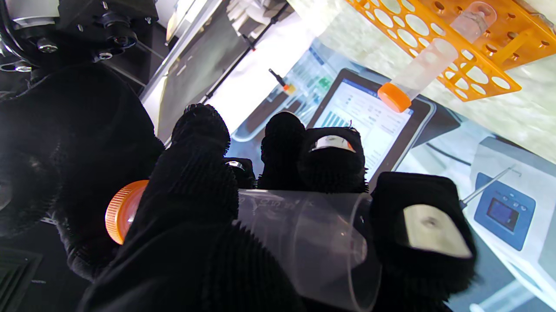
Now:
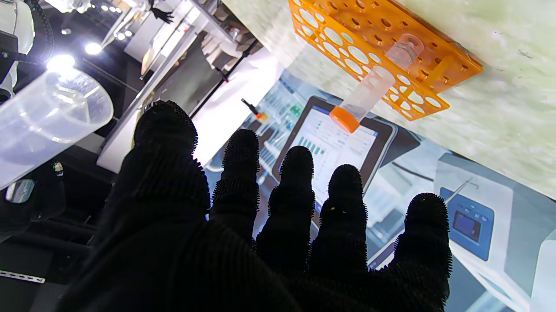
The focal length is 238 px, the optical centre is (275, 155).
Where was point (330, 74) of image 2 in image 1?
[368, 44]
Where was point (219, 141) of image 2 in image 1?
[245, 110]
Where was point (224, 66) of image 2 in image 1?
[251, 33]
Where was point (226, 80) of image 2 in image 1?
[253, 49]
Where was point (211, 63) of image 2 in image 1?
[237, 30]
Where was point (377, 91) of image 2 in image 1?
[433, 68]
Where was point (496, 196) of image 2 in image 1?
[540, 186]
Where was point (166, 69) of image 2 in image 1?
[190, 35]
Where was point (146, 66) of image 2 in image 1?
[171, 32]
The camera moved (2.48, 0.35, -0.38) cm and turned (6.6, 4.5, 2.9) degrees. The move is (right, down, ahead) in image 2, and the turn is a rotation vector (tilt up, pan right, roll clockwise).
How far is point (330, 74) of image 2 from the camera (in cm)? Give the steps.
Same point in image 1: (368, 44)
Lens distortion: small
Without the rotation = (368, 44) rotated by (-6.6, -4.5, -2.9) degrees = (339, 74)
Disparity in x = 339 - 330 = 9 px, too small to triangulate
Estimated depth ~ 63.1 cm
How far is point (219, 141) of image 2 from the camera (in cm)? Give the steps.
Same point in image 1: (245, 110)
Lens distortion: small
Without the rotation = (245, 110) rotated by (-6.6, -4.5, -2.9) degrees = (225, 140)
Disparity in x = 225 - 219 = 6 px, too small to triangulate
Estimated depth ~ 119.8 cm
